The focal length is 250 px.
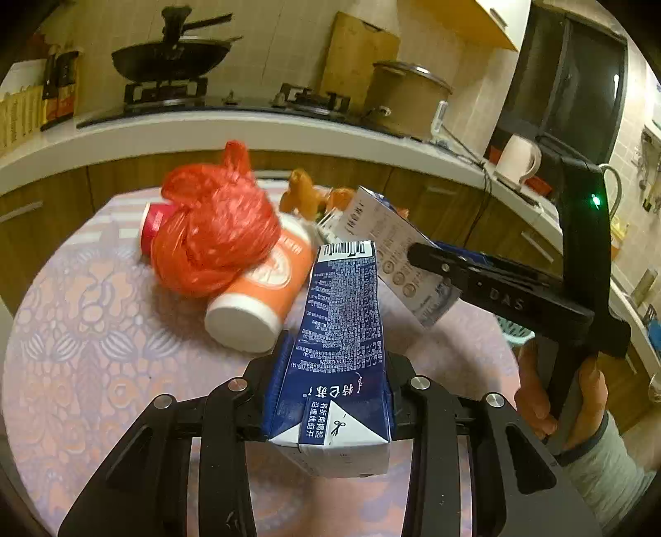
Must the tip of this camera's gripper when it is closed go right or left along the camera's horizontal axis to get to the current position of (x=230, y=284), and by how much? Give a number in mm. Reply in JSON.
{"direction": "left", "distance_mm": 65}

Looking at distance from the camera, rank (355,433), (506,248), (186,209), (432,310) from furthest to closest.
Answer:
(506,248) > (432,310) > (186,209) > (355,433)

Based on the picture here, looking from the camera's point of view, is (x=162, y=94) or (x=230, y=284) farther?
(x=162, y=94)

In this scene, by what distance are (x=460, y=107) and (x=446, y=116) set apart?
0.350 feet

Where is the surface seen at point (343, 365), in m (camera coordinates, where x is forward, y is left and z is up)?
(0.087, -0.005, -0.033)

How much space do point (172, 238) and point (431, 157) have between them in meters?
0.574

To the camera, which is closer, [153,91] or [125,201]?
[125,201]

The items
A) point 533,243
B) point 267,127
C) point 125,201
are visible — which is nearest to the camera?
point 125,201

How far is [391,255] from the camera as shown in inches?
8.33

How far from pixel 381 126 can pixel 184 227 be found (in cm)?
68.8

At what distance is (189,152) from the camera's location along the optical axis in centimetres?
31.1

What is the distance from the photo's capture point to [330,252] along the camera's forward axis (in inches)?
6.24

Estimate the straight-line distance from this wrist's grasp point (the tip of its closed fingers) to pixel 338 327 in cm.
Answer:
2.9

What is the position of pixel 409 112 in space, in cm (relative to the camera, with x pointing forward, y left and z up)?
(61.3, -23.3, 47.5)

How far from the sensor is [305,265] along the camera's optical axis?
0.217 m

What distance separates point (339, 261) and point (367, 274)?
0.022 m

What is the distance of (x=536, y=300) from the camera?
0.321 feet

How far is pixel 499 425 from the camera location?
0.167 ft

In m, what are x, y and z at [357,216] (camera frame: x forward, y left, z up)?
(0.221, -0.024, 0.051)

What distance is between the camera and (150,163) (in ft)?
0.948

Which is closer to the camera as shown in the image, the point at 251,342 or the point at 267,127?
the point at 251,342

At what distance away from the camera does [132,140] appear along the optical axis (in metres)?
0.240

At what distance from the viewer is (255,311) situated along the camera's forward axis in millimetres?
150

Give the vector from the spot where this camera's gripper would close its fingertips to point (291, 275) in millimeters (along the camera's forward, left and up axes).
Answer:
(61, 30, 33)

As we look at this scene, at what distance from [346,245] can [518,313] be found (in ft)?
0.367

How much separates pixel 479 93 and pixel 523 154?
1.328 ft

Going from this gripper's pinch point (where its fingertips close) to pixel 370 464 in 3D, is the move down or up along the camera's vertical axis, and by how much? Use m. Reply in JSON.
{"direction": "down", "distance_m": 0.031}
